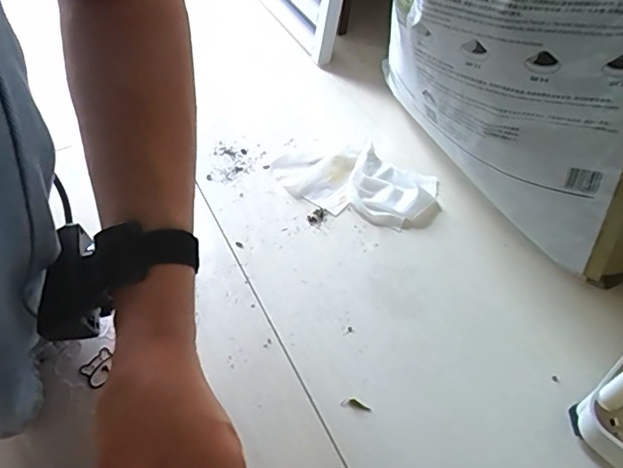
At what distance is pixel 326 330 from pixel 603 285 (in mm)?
260

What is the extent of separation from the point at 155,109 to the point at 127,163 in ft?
0.121

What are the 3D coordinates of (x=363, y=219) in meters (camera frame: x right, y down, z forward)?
(0.055, -0.016, 0.530)

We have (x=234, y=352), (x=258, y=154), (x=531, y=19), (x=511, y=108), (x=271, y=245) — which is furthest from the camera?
(x=258, y=154)

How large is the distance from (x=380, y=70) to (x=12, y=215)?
556 millimetres

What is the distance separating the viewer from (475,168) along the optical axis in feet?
1.581

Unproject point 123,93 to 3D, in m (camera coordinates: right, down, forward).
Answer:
(-0.114, -0.086, 0.305)

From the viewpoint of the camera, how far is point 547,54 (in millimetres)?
350

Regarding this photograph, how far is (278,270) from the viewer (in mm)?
499

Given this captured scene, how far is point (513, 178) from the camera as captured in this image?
0.442m

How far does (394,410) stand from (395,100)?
37.5 centimetres

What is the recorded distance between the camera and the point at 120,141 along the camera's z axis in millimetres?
307

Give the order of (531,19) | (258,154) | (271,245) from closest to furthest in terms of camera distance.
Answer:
1. (531,19)
2. (271,245)
3. (258,154)

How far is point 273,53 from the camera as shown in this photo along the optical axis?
75.7 cm

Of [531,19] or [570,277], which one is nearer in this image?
[531,19]

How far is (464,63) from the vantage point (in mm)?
399

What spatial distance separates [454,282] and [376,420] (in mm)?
151

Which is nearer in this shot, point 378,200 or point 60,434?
point 60,434

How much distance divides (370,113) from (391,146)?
0.062m

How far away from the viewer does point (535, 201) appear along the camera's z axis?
0.445 metres

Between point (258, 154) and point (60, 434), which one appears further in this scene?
point (258, 154)

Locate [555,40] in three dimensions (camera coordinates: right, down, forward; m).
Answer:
(0.169, -0.134, 0.343)

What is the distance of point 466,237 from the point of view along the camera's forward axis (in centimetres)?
51.4
